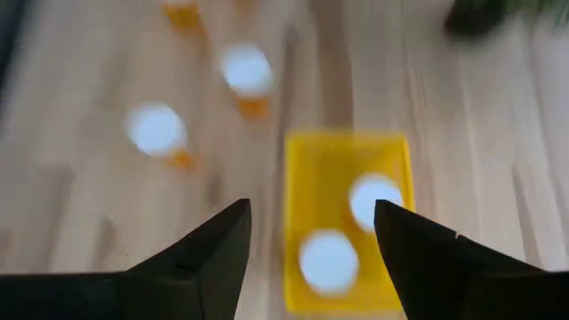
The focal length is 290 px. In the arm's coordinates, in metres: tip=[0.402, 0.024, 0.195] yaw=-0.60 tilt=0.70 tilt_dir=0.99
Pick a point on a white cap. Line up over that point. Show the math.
White cap: at (329, 256)
Going straight down, the gripper lands at: (305, 238)
Offset right in the picture ~ 0.020 m
Offset up in the picture ~ -0.014 m
Picture right, in the arm's axes = (cos(yaw), sin(yaw)) = (cos(-0.60), sin(-0.60)) = (0.825, -0.565)
Picture up, in the arm's axes = (-sin(yaw), cos(yaw)) = (0.565, 0.825)
Move = offset right * picture right + offset up * picture up = 0.020 * (0.825, -0.565) + (-0.014) * (0.565, 0.825) = (0.009, -0.023) m
Goal = tip + move = (0.402, 0.024) + (0.009, -0.023) = (0.411, 0.001) m
Length of the move = sqrt(0.009**2 + (-0.023)**2) = 0.025 m
Lined up before the move (within 0.02 m)? 0.025 >= 0.02, so no
